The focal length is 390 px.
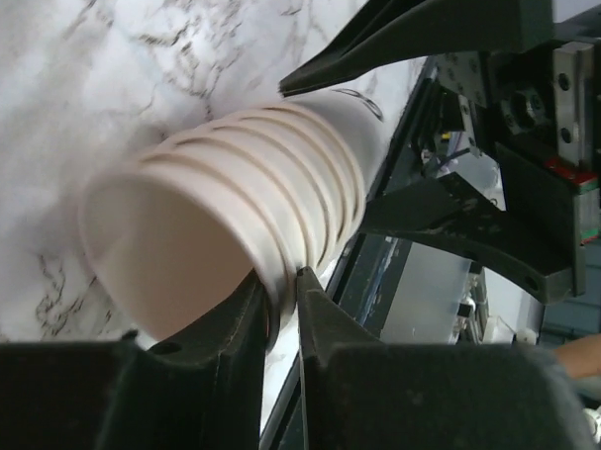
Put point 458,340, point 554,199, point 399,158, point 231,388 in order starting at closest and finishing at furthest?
point 231,388
point 554,199
point 399,158
point 458,340

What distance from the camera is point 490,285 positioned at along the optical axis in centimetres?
101.4

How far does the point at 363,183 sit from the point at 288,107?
1.99 inches

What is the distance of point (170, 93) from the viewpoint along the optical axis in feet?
0.643

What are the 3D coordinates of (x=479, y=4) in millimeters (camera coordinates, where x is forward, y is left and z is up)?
(115, -53, 66)

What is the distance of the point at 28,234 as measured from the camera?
150mm

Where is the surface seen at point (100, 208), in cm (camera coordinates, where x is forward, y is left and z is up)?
(15.1, 7.9, 0.7)

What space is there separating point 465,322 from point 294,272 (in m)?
0.834

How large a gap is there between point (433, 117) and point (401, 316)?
27.3 centimetres

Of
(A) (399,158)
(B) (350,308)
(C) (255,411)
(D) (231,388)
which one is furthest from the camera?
(A) (399,158)

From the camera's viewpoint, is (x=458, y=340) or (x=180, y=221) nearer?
(x=180, y=221)

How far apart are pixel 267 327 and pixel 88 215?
86mm

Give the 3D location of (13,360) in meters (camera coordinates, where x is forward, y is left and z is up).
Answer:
(0.033, 0.025, -0.012)

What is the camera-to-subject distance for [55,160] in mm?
155

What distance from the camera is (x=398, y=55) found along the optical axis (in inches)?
5.88

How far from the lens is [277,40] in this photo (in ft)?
0.849

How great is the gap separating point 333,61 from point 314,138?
0.122ft

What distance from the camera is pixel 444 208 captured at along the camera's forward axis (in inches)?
8.44

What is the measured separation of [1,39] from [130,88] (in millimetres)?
50

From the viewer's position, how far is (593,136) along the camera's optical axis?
0.440 ft

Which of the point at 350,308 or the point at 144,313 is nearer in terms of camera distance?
the point at 144,313

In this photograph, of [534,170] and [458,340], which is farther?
[458,340]

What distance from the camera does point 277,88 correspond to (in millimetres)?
264
